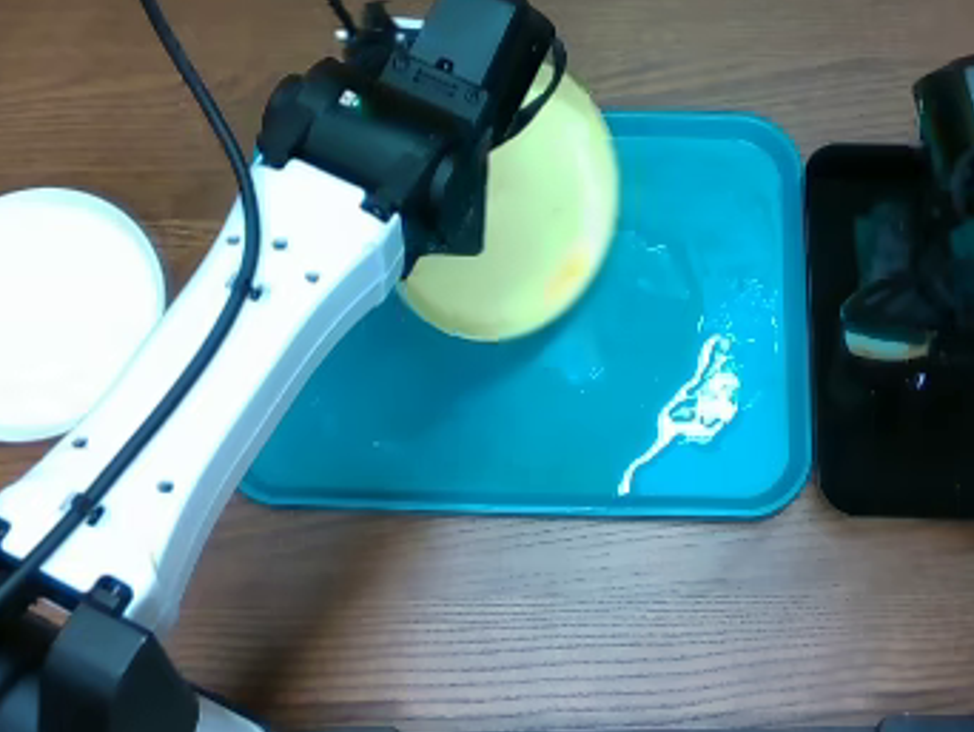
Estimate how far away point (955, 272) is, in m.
0.674
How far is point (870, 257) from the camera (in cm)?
74.2
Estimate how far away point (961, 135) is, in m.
0.652
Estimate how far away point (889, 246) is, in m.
0.744
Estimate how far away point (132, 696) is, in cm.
40.5
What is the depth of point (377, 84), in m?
0.532
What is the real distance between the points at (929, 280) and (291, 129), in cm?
37.3
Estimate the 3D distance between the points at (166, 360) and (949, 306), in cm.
43.3
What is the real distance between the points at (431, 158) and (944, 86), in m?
0.291
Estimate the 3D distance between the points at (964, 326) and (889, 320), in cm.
4.2
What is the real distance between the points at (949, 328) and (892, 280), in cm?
4.2
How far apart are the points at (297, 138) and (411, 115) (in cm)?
4.6
